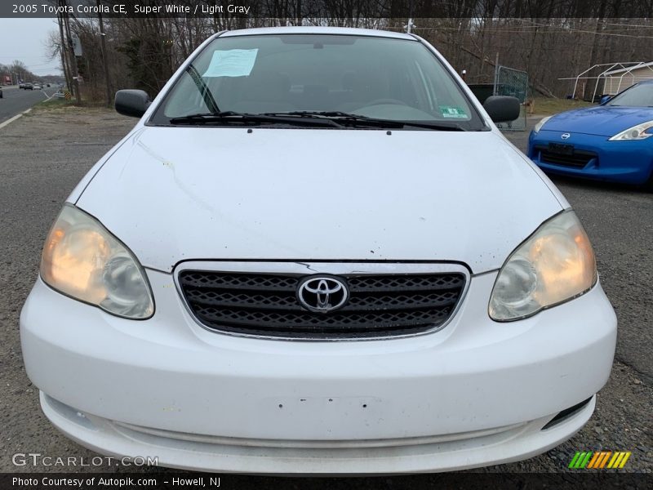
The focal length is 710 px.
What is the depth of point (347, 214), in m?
1.966
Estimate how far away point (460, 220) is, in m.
1.982
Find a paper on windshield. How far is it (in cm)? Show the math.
Position in the image: (232, 63)
Opposite edges: (202, 75), (255, 57)
Size in the image = √((255 - 202)² + (75 - 57)²) = 56 px
True size ≈ 24.9 cm
Distance from the camera = focal length × true size / size in the image = 710 × 24.9 / 56 = 315.7 cm
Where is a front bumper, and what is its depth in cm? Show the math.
Position in the image: (318, 389)
Opposite edges: (33, 380), (596, 389)
Size in the image = √((596 - 33)² + (389 - 380)²) = 563 px
True size ≈ 145.6 cm
Distance from the camera = focal length × true size / size in the image = 710 × 145.6 / 563 = 183.6 cm
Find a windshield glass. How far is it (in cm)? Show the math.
Position in the image: (320, 81)
Opposite edges: (183, 76), (459, 88)
Size in the image = √((459 - 183)² + (88 - 76)²) = 276 px
True size ≈ 120.7 cm
Distance from the camera = focal length × true size / size in the image = 710 × 120.7 / 276 = 310.5 cm
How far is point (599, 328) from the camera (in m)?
1.948
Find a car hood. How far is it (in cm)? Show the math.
Position in the image: (318, 195)
Opposite edges: (83, 192), (560, 205)
Size in the image = √((560 - 83)² + (205 - 192)²) = 477 px
True size ≈ 140.0 cm
Distance from the camera = focal length × true size / size in the image = 710 × 140.0 / 477 = 208.4 cm
